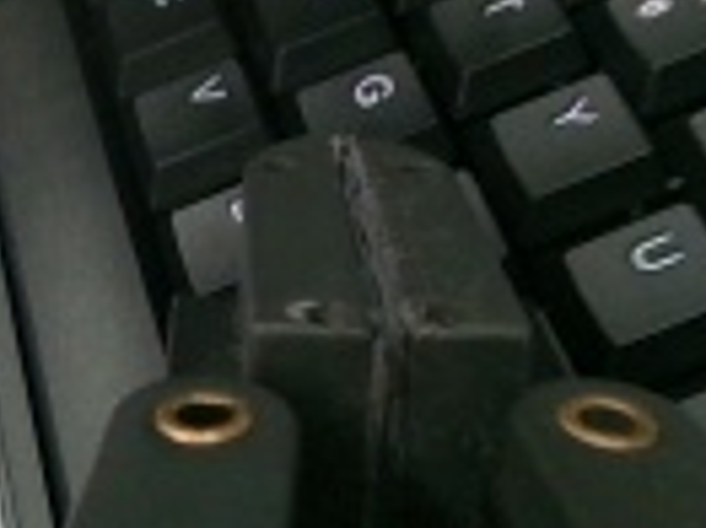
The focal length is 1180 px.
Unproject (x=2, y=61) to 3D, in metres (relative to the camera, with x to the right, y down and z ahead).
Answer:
(-0.049, -0.028, 0.158)

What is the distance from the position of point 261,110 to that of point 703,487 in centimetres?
9.3

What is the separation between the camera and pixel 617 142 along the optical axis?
0.133m

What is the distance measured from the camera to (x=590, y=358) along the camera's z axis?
126 mm

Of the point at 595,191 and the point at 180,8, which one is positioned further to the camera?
the point at 180,8

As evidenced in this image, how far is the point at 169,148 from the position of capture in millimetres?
144

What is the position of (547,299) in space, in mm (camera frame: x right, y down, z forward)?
(21, 3, 131)

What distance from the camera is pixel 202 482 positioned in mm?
63

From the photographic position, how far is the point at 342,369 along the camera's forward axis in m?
0.072

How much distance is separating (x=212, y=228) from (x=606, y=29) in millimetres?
53

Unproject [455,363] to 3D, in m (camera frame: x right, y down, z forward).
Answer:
(0.006, 0.006, 0.072)

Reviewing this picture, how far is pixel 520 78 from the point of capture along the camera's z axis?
0.141m

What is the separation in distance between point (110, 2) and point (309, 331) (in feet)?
0.333

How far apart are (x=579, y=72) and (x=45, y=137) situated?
6.8cm

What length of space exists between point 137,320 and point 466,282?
0.067 meters

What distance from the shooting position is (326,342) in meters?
0.071

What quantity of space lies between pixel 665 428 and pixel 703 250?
5.9cm

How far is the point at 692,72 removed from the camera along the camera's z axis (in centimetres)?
13.7

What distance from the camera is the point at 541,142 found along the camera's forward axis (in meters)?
0.134
